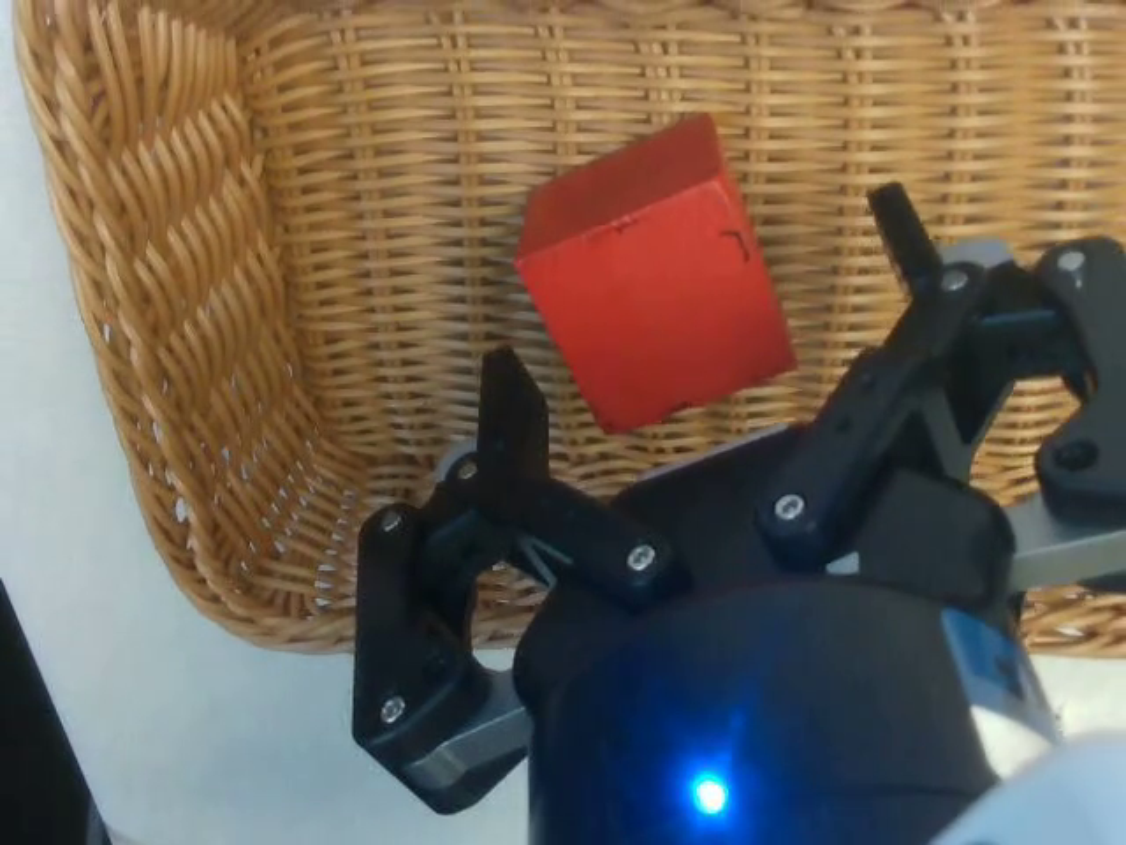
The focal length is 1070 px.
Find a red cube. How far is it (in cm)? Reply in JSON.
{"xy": [657, 298], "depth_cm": 23.8}
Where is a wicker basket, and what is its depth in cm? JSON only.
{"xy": [168, 352], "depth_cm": 26.0}
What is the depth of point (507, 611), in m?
0.297
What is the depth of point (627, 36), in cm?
25.8
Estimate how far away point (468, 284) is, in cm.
29.3
